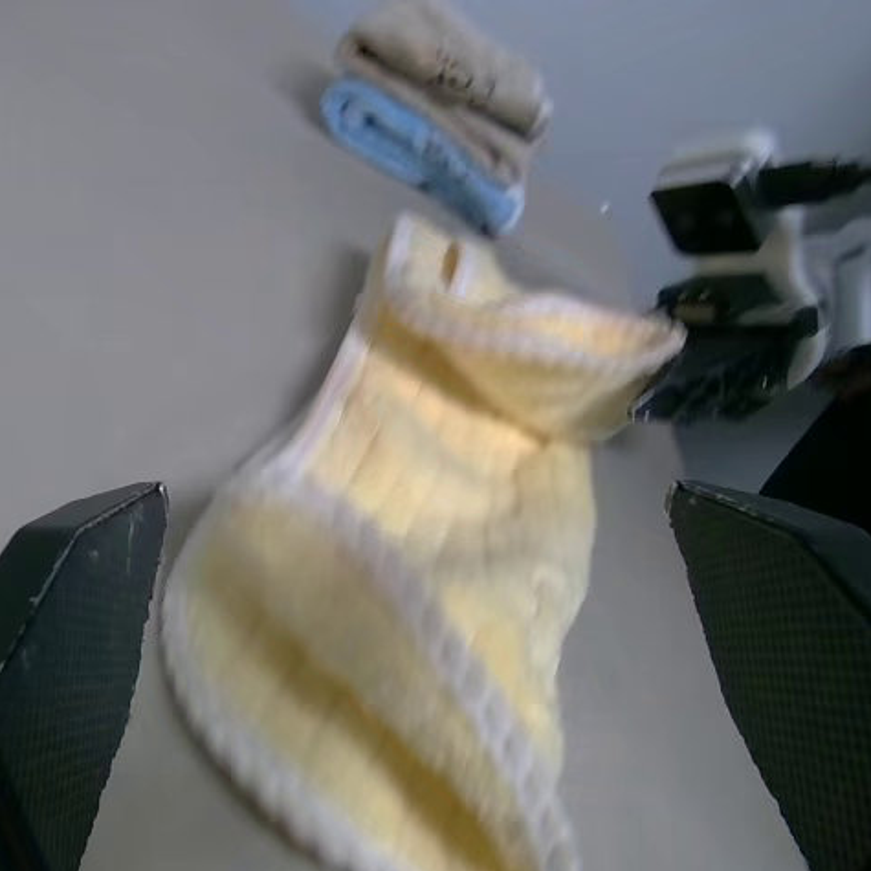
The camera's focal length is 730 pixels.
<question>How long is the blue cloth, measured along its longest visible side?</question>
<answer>15.9 cm</answer>
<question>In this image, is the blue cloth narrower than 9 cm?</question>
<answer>yes</answer>
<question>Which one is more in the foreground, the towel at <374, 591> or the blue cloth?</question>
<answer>the towel</answer>
